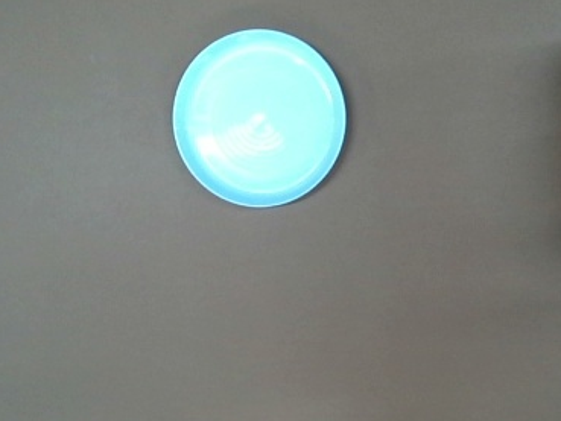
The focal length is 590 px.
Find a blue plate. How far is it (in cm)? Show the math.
Position in the image: (259, 108)
Edges: (197, 56), (321, 179)
Size in pixels = sqrt((321 - 197)^2 + (179 - 56)^2) = 175 px
Real size ≈ 18.5 cm
Depth = focal length * real size / size in pixels = 590 * 18.5 / 175 = 62.4 cm
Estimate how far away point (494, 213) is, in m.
0.64
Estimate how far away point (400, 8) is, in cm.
62.1
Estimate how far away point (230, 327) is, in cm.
67.6
